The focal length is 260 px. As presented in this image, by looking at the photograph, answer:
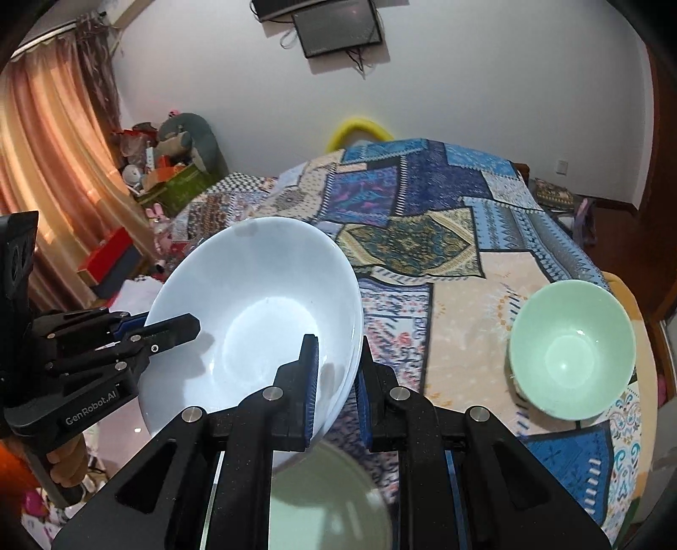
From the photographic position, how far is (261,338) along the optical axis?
0.16 metres

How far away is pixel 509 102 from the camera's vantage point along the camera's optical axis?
34.84 inches

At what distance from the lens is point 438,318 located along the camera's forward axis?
26.9cm

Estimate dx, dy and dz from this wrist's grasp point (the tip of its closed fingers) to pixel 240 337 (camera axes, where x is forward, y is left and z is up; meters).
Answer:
(0.036, 0.062, -0.001)

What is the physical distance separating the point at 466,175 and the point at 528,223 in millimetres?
190

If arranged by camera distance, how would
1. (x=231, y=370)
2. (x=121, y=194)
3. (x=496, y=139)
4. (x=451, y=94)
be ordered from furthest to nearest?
(x=121, y=194) > (x=496, y=139) > (x=451, y=94) > (x=231, y=370)

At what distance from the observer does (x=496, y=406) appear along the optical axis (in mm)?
184

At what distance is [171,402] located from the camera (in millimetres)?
126

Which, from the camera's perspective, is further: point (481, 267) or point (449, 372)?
point (481, 267)

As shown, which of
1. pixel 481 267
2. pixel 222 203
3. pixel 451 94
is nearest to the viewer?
pixel 481 267

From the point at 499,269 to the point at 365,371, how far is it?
34.0 centimetres

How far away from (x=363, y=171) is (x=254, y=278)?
1.925ft

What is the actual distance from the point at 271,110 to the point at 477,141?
1.18 metres

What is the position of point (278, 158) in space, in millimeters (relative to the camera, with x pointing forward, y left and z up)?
(1488, 331, 769)

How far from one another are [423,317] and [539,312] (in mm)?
132

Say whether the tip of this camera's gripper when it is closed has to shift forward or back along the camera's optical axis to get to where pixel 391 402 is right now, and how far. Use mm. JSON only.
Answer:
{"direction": "back", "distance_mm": 55}

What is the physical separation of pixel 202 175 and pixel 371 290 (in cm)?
156.4

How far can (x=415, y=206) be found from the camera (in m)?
0.50

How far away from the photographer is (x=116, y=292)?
78.7cm

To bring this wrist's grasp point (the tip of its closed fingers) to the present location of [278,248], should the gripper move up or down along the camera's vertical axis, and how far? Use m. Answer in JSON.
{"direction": "up", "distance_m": 0.056}

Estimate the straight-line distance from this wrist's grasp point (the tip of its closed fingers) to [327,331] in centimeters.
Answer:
1.5

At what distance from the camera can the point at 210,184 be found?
1495mm

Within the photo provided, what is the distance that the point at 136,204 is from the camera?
4.385ft

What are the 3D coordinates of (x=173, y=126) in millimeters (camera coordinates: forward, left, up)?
(1276, 1050, 1023)

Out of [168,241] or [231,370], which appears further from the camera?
[168,241]

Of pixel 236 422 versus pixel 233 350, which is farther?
pixel 233 350

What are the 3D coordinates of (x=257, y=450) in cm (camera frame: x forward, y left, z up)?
(5.4, 1.9, -4.3)
